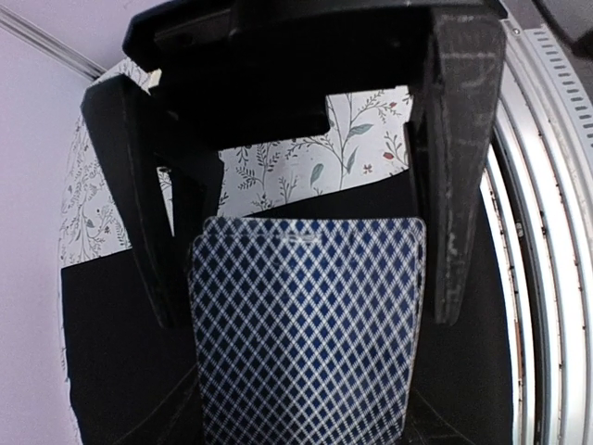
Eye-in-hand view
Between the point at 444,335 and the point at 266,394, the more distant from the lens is the point at 444,335.
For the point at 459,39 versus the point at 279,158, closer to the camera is the point at 459,39.
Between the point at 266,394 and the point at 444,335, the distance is nine inches.
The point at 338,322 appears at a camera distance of three inches.
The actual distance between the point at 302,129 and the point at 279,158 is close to ten inches.
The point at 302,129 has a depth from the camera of five inches.
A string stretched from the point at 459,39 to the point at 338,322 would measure three inches.
